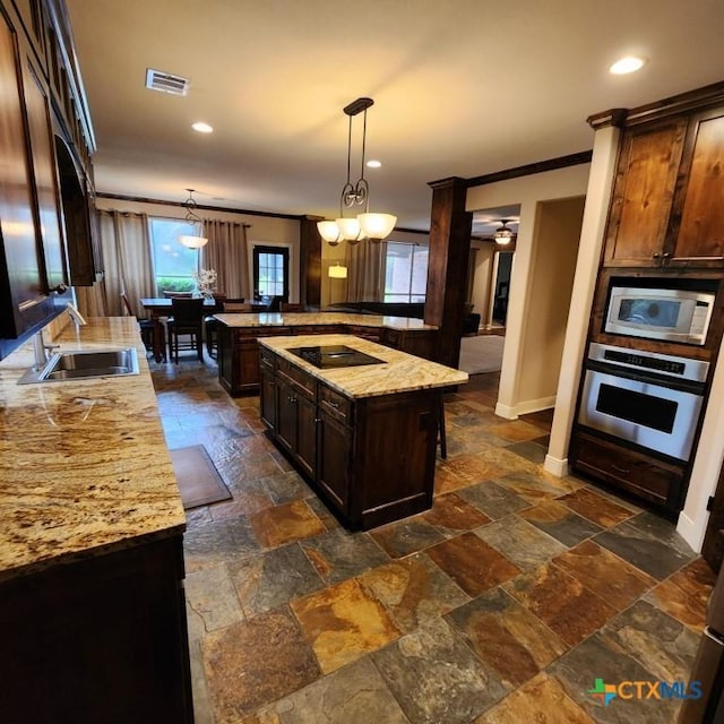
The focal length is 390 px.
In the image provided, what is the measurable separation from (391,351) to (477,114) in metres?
1.77

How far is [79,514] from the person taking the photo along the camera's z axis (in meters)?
0.91

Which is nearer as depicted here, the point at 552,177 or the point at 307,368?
the point at 307,368

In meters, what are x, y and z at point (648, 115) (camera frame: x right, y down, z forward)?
(1.79, -1.53, 2.45)

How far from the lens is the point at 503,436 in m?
3.86

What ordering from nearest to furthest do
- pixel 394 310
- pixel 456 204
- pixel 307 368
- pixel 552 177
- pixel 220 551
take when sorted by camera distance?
pixel 220 551
pixel 307 368
pixel 552 177
pixel 456 204
pixel 394 310

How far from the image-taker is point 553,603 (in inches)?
73.7

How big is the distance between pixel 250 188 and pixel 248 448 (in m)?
3.94

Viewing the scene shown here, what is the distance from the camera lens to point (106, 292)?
6949 millimetres

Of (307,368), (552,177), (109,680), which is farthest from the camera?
(552,177)

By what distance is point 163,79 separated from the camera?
2.40 metres

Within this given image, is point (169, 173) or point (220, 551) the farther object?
point (169, 173)

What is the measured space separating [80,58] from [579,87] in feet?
9.32

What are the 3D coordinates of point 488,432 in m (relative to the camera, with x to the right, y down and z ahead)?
(1.26, 0.70, 3.93)

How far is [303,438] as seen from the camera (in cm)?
280

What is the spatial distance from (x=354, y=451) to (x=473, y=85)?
2226 millimetres

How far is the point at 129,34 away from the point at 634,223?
10.1ft

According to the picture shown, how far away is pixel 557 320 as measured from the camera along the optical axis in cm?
446

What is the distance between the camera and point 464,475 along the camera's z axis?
3068 millimetres

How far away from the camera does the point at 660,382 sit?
248 cm

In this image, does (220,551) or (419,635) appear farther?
(220,551)

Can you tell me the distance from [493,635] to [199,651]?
1219 mm

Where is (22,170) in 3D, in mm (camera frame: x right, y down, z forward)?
(-900, -507, 1042)
